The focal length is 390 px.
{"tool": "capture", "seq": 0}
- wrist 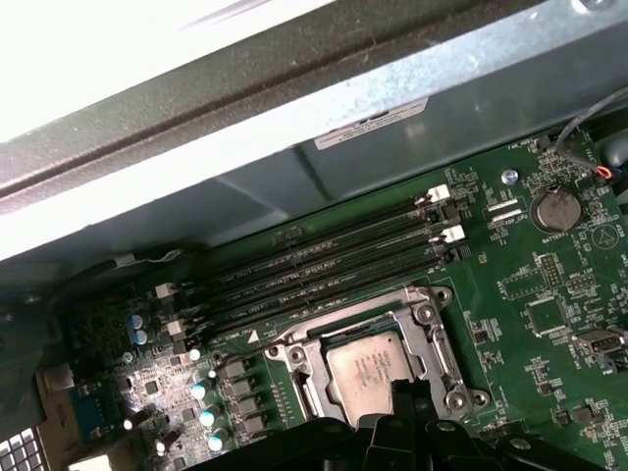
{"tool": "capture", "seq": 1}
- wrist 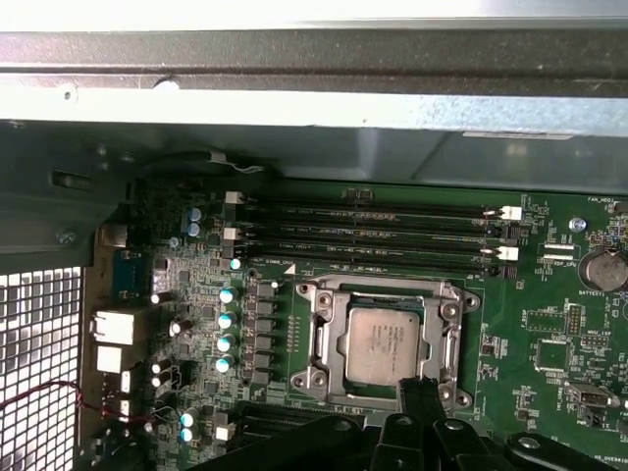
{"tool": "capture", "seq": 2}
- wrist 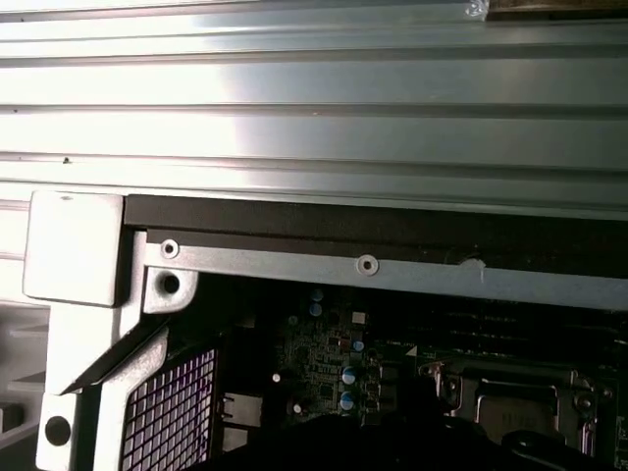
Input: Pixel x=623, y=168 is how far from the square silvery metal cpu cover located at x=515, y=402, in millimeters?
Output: Approximately 155 millimeters.
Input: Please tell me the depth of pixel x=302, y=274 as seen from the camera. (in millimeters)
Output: Approximately 92 millimeters.
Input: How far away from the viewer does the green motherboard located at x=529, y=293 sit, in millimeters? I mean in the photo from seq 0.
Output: Approximately 191 millimeters.
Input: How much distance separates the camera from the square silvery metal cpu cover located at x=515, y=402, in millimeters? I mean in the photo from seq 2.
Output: Approximately 209 millimeters.
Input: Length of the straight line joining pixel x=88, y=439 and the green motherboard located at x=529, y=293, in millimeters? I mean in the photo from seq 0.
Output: Approximately 242 millimeters.
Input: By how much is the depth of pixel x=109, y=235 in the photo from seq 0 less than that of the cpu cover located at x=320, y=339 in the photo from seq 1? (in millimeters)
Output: 77 millimeters.
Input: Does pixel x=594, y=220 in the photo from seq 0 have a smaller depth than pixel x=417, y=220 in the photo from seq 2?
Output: No.
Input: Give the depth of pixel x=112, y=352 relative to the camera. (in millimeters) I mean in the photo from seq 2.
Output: Approximately 106 millimeters.
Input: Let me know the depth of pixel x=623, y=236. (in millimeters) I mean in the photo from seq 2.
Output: Approximately 79 millimeters.
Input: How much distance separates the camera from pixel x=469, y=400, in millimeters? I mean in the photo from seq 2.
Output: Approximately 214 millimeters.
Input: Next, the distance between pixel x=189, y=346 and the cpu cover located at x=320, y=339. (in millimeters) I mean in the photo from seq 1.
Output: Approximately 83 millimeters.
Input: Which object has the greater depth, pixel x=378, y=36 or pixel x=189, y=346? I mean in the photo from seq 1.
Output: Pixel x=189, y=346.
